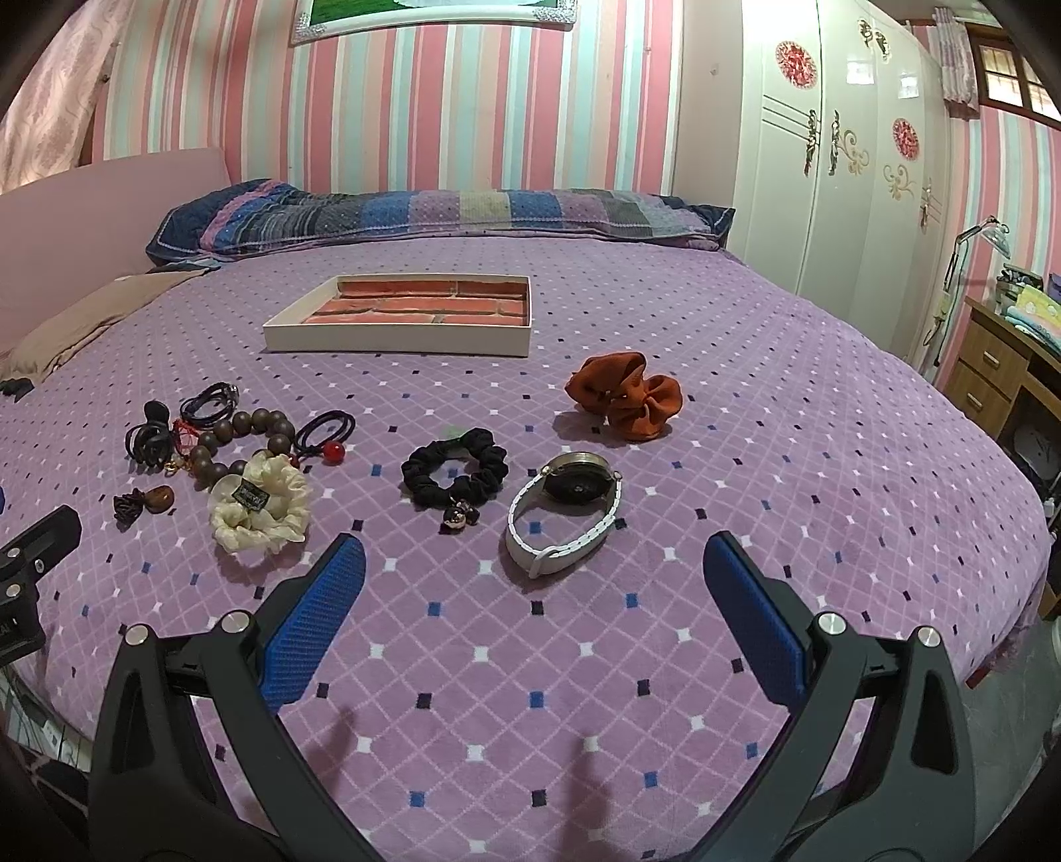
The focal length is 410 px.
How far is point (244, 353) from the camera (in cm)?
43.2
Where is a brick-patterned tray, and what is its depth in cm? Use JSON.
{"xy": [398, 345], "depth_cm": 43.3}
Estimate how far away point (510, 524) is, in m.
0.212
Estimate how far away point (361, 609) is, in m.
0.185
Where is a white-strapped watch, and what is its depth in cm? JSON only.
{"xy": [567, 514], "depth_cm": 24.6}
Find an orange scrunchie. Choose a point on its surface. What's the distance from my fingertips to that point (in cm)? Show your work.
Where the fingertips would meet: at (533, 535), depth ≈ 12.9 cm
Orange scrunchie: at (627, 395), depth ≈ 28.9 cm
Ahead = object depth - fingertip depth = 28.9 - 12.9 = 16.0 cm
Right of the fingertips ≈ 6.9 cm
Down from the fingertips ≈ -5.6 cm
Total distance = √(ahead² + right² + down²) = √(16.0² + 6.9² + (-5.6)²) = 18.3 cm
